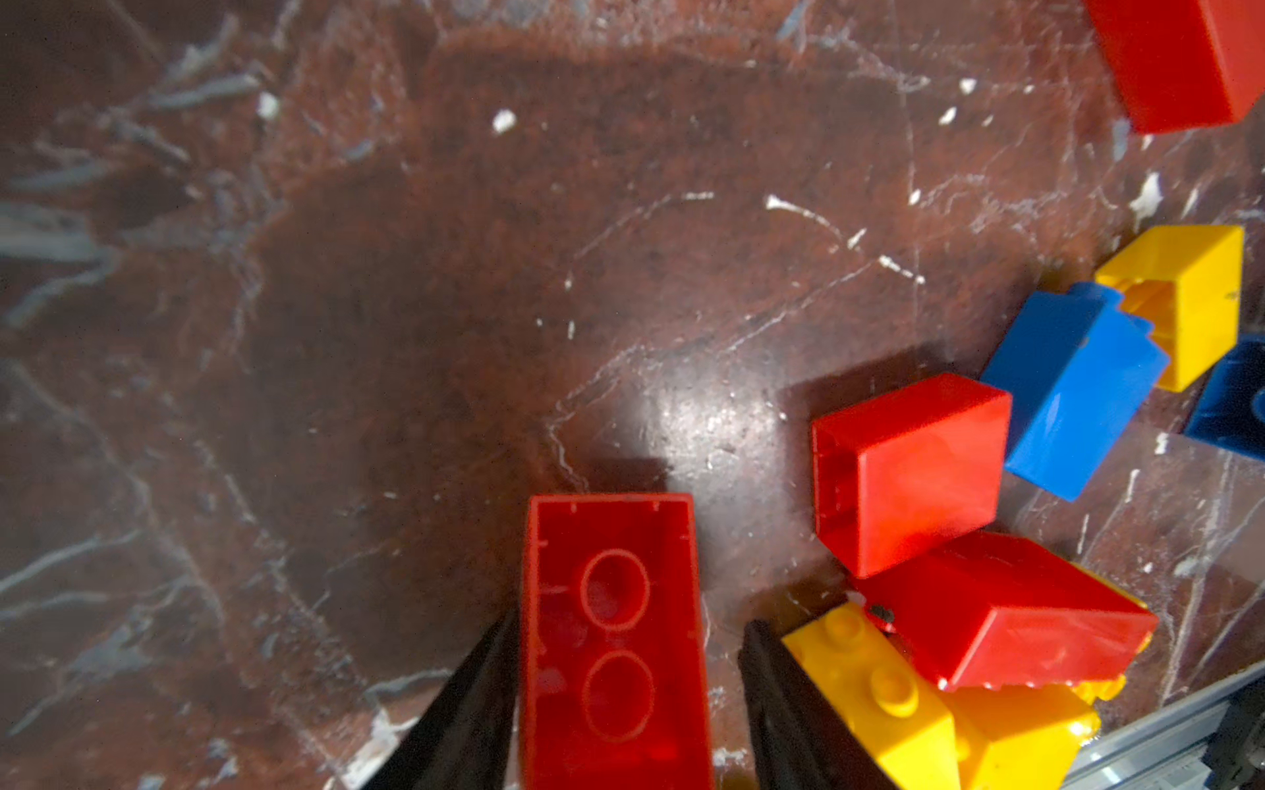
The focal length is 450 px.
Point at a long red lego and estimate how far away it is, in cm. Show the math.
Pixel: (603, 615)
Edges: (522, 644), (701, 641)
Apparent size = sqrt((701 - 522)**2 + (644 - 641)**2) = 179 px
Physical size ~ 3.3 cm
Depth = focal length * physical size / apparent size = 450 * 3.3 / 179 = 8.3 cm
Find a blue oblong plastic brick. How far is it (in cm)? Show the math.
Pixel: (1078, 363)
Edges: (1002, 341), (1127, 423)
Apparent size = sqrt((1127 - 1002)**2 + (423 - 341)**2) = 149 px
Physical size ~ 3.4 cm
Depth = focal length * physical size / apparent size = 450 * 3.4 / 149 = 10.3 cm
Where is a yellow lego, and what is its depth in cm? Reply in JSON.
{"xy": [889, 706], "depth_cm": 9.6}
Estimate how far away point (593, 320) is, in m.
0.081
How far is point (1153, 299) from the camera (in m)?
0.102
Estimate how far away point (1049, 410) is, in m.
0.098
